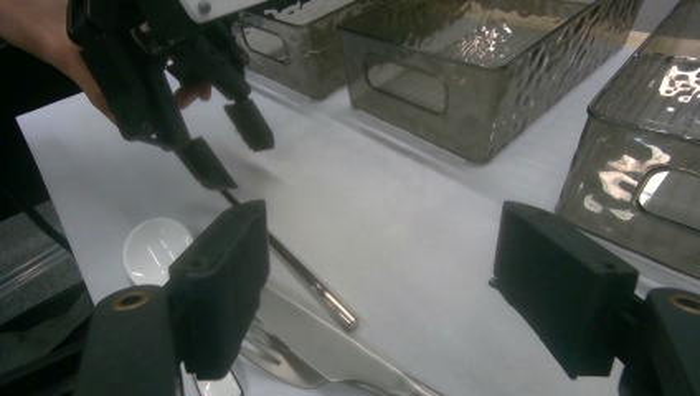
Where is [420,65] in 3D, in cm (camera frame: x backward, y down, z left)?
(-25.1, -9.3, -4.9)

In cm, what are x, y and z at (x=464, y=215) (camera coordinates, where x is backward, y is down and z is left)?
(-23.8, 1.1, -7.7)

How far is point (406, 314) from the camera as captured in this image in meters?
0.20

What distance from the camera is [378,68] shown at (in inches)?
11.38

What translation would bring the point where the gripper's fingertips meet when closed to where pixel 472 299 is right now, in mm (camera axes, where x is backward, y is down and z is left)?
(-84, 49, -59)

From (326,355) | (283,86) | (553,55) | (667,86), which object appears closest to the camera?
(326,355)

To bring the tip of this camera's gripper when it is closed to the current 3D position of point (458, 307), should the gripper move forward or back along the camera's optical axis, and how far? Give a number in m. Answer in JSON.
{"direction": "forward", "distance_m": 0.082}

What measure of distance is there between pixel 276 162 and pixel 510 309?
0.684ft

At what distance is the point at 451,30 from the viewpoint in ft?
1.33

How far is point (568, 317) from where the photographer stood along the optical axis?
7.2cm

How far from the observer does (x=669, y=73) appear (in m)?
0.32

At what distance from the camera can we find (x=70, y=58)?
196mm

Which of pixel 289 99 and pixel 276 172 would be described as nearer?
pixel 276 172

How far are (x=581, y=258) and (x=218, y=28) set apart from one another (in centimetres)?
24.7

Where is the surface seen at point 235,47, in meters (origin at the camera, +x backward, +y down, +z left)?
(-0.250, -0.106, 0.080)

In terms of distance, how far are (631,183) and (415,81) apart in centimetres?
15.1

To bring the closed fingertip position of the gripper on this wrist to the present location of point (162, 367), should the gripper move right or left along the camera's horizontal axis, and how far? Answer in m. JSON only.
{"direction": "left", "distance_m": 0.036}

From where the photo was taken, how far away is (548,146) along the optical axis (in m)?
0.28

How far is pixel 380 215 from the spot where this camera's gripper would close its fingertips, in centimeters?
13.7

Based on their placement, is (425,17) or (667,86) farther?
(425,17)

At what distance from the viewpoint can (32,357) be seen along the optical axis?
25.4 centimetres

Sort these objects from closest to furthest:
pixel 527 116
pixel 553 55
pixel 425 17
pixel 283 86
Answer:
pixel 553 55 < pixel 527 116 < pixel 425 17 < pixel 283 86

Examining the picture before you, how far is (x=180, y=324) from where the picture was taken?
6.6cm

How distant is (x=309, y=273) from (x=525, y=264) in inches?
6.12

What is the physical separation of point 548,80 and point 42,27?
327 millimetres

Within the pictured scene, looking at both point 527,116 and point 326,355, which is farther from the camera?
point 527,116

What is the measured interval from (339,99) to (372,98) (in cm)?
5.8
